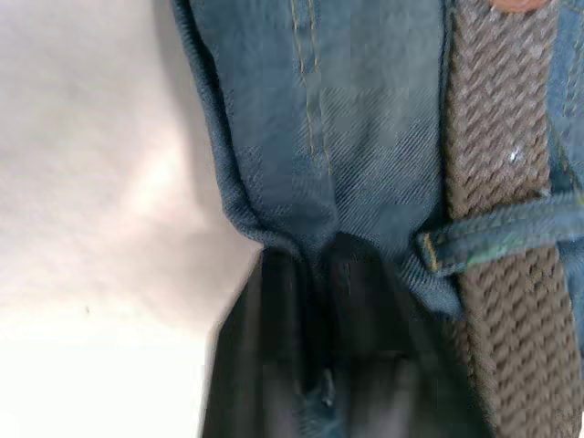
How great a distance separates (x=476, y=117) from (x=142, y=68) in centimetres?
9.3

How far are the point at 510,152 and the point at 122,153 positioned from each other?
11.0cm

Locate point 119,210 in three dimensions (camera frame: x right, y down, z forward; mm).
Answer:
(-50, -2, 104)

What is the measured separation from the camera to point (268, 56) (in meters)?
0.077

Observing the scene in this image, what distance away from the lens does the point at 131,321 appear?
0.377 ft

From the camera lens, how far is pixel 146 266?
0.111 metres

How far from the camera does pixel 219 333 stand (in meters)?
0.065

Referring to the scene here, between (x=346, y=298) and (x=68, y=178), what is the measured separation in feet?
0.279

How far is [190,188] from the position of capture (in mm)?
105

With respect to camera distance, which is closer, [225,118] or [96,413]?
[225,118]

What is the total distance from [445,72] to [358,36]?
2.7 centimetres

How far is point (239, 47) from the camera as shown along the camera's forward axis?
75mm

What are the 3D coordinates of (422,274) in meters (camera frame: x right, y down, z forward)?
(0.036, 0.016, 0.096)

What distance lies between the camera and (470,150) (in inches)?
3.84

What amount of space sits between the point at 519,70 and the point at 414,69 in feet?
0.098

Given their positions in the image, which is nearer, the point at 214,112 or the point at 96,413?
the point at 214,112

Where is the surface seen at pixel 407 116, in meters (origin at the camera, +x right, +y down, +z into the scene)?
(0.032, -0.027, 0.094)

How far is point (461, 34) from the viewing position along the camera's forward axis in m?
0.091

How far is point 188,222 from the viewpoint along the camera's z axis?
0.356 ft

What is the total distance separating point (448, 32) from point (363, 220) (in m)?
0.055
